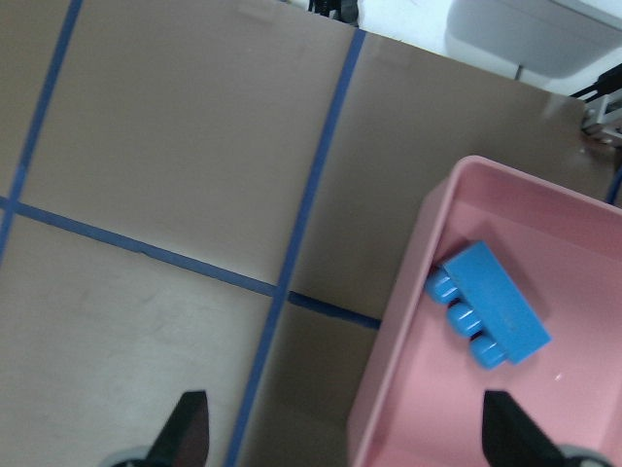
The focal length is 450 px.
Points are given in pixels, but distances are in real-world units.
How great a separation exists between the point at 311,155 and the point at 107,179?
17.5 centimetres

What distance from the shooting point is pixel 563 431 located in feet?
1.251

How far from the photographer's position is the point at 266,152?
1.264 ft

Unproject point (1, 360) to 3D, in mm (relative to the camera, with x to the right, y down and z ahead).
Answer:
(-266, 107, 383)

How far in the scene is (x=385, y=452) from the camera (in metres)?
0.378

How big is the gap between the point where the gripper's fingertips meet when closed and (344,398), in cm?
23.8

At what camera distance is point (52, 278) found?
1.257 ft

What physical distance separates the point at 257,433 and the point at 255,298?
0.377ft

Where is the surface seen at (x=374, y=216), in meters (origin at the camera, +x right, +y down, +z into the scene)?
(0.052, -0.016, 0.384)

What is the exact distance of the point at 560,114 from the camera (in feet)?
1.262

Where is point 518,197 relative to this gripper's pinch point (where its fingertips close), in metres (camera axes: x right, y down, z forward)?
(0.131, -0.084, 0.154)

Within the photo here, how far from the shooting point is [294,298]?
1.260ft

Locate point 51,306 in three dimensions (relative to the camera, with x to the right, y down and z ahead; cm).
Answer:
(-22.3, 6.1, 38.3)

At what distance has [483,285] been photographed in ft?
1.141

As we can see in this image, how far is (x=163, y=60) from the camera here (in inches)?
15.17

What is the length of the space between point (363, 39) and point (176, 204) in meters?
0.214

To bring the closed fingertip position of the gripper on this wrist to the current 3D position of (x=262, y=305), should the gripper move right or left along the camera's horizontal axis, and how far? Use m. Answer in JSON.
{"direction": "left", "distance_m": 0.056}

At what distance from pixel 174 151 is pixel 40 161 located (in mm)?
115

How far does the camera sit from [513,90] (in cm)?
38.6

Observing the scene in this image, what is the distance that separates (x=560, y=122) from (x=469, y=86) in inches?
3.27

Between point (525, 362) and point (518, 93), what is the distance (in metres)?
0.229

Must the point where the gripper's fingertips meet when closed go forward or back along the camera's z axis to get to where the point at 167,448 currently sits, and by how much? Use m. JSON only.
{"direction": "back", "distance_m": 0.048}
